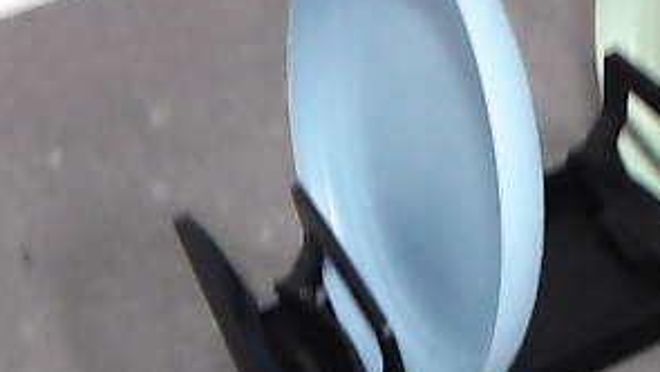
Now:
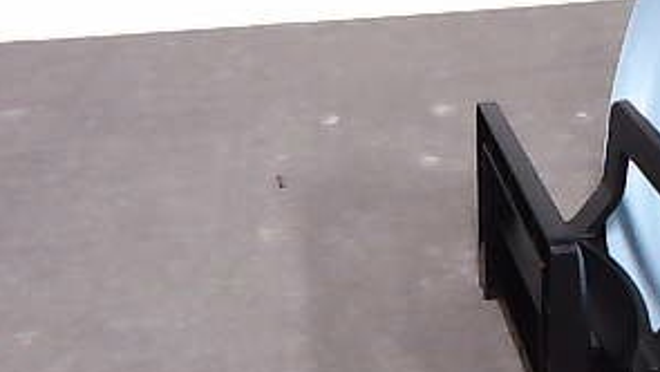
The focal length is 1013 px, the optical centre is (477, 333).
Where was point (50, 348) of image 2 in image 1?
out of view
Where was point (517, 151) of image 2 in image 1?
[216, 271]
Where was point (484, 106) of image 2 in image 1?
[179, 217]
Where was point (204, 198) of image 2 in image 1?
out of view
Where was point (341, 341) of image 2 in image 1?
out of view
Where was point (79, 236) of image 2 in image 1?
out of view
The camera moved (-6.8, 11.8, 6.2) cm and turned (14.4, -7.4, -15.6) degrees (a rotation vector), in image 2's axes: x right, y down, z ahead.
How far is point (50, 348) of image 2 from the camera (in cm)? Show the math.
Match in image 1: out of view, so can't triangulate
Depth ~ 37.8 cm
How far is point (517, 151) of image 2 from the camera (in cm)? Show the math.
Match in image 1: (216, 271)
Lens distortion: small
With the camera's turn undone = (216, 271) rotated by (-14.4, 7.4, 15.6) degrees = (341, 474)
Shift in y = 474 - 151 = 323 px
Pixels from centre = 474 - 333 = 141 px
Depth = (focal length * move down - pixels from centre * move ahead) / shift = (1013 * 11.8 - 141 * 6.2) / 323 = (11953.4 - 874.2) / 323 = 11079.2 / 323 = 34.3 cm
